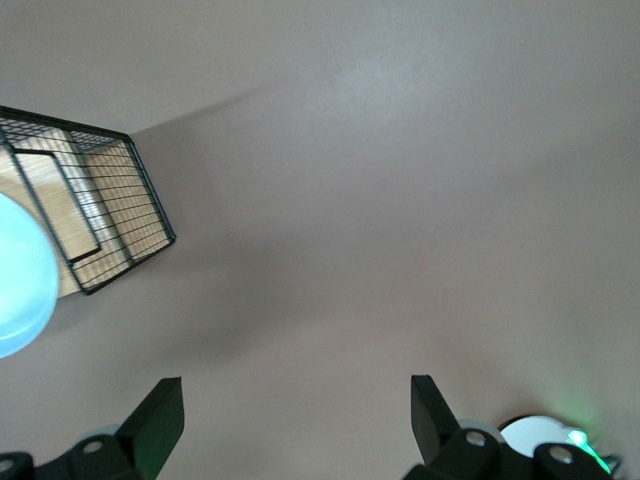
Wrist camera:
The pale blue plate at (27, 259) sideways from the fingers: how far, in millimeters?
280 mm left, roughly.
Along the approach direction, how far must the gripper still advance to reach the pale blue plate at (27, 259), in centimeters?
The pale blue plate at (27, 259) is 22.3 cm ahead.
